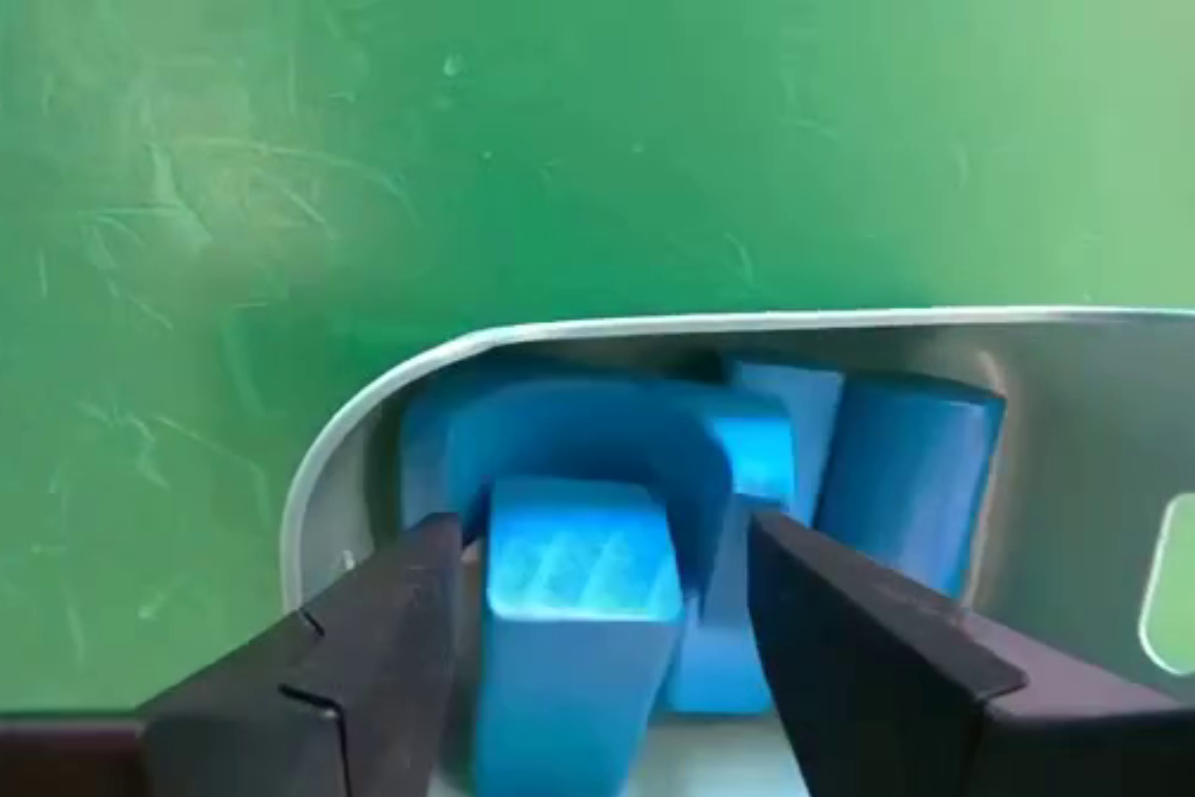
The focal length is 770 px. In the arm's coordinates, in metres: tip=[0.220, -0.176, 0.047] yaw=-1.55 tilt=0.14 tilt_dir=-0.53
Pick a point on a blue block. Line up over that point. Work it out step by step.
Blue block: at (565, 627)
Spot straight below the gripper: (603, 519)
Offset right in the image ~ -0.006 m
Offset up in the image ~ -0.013 m
Image right, in the arm's axes = (cos(yaw), sin(yaw)) = (cos(-1.55), sin(-1.55)) = (0.021, -1.000)
Image up, in the arm's axes = (-sin(yaw), cos(yaw)) = (1.000, 0.021)
Move = offset right * image right + offset up * image up = -0.006 * (0.021, -1.000) + (-0.013) * (1.000, 0.021) = (-0.013, 0.006) m
Target = tip + move = (0.220, -0.176) + (-0.013, 0.006) = (0.207, -0.170) m
Length of the move = sqrt((-0.013)**2 + 0.006**2) = 0.014 m
Lined up before the move (within 0.02 m)? 0.014 < 0.02, so yes
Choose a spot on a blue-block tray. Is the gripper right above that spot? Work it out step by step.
Blue-block tray: at (1122, 383)
Spot straight below the gripper: (603, 519)
Offset right in the image ~ 0.098 m
Offset up in the image ~ 0.017 m
Image right, in the arm's axes = (cos(yaw), sin(yaw)) = (cos(-1.55), sin(-1.55)) = (0.021, -1.000)
Image up, in the arm's axes = (-sin(yaw), cos(yaw)) = (1.000, 0.021)
Move = offset right * image right + offset up * image up = 0.098 * (0.021, -1.000) + 0.017 * (1.000, 0.021) = (0.019, -0.098) m
Target = tip + move = (0.220, -0.176) + (0.019, -0.098) = (0.239, -0.274) m
Length of the move = sqrt(0.019**2 + (-0.098)**2) = 0.100 m
Lined up (within 0.02 m)? 0.100 >= 0.02, so no
